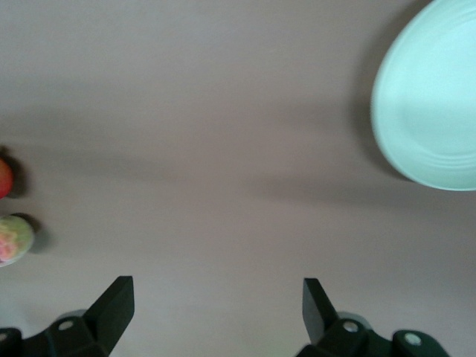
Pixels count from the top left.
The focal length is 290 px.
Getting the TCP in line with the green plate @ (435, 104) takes 232 millimetres right and 125 millimetres up.
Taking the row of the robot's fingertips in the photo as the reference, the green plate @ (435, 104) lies above it.
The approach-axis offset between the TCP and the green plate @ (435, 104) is 170 millimetres.
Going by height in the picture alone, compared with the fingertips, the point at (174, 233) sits higher.
